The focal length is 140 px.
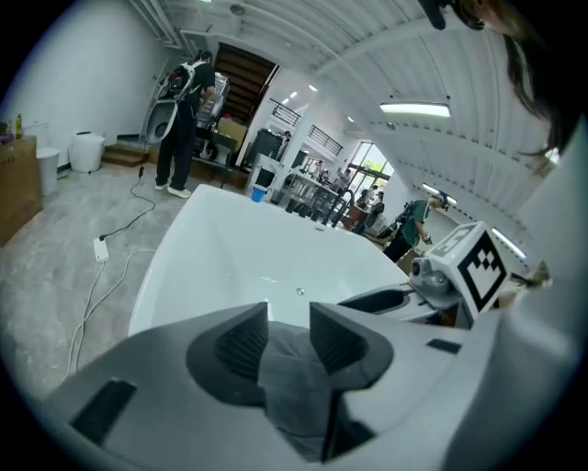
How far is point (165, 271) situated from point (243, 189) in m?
2.70

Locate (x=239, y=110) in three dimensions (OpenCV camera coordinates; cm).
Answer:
(-140.9, -334.9, 285.2)

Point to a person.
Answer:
(183, 120)

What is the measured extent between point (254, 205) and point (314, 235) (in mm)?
447

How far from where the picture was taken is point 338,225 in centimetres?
304.0

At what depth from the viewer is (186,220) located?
1.089ft

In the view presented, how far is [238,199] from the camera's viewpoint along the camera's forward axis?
0.63 meters

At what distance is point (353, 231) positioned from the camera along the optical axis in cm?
405.9

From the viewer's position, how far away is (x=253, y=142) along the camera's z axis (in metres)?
2.56

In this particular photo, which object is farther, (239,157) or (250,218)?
(239,157)

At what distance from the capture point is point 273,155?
2.69 meters

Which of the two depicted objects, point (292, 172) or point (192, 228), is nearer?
point (192, 228)

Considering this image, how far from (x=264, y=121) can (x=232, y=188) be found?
204.6 cm

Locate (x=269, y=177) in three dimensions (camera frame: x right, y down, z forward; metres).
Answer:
(-0.376, -0.991, 2.260)

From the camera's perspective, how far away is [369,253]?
1.20 meters

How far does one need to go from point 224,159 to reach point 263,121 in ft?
5.14

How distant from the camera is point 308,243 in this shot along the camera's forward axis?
91.5 cm

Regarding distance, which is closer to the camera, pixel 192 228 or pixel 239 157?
pixel 192 228
